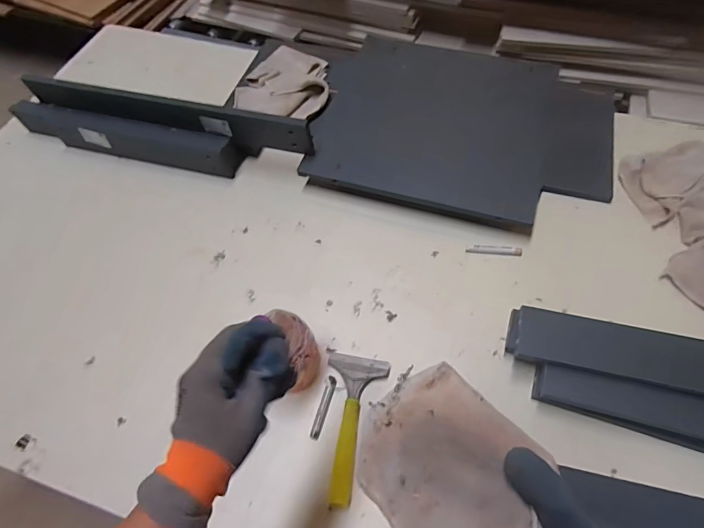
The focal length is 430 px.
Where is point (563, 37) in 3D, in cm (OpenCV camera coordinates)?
(73.2, -78.5, 146.3)

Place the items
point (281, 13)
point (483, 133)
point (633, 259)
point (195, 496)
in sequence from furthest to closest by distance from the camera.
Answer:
point (281, 13)
point (483, 133)
point (633, 259)
point (195, 496)

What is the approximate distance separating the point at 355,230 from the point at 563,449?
50.5 centimetres

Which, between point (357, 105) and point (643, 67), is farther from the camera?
point (643, 67)

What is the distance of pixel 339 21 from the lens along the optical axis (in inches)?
68.80

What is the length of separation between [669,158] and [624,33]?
2.837 ft

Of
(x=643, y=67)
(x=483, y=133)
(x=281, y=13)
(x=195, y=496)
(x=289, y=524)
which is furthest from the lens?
(x=281, y=13)

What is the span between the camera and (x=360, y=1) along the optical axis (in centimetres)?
164.1

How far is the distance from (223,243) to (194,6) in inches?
65.96

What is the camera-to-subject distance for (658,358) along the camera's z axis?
602mm

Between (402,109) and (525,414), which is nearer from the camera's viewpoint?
(525,414)

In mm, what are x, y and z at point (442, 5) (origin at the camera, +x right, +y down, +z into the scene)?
(326, -926, 1531)

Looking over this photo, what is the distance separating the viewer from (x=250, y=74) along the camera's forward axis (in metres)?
1.05

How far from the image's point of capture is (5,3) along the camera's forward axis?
2.13 m

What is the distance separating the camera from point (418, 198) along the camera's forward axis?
2.825 feet

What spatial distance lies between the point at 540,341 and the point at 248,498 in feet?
1.57

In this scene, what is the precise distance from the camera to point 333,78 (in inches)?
40.46

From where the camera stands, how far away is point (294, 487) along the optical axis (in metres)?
0.63

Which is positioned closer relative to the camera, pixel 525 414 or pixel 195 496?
pixel 195 496

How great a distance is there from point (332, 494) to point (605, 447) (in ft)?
1.31

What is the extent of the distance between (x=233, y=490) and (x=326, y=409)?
0.547 ft

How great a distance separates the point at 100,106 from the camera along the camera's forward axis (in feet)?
3.17

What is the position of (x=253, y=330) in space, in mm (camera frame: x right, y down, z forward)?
(-78, 53, 347)
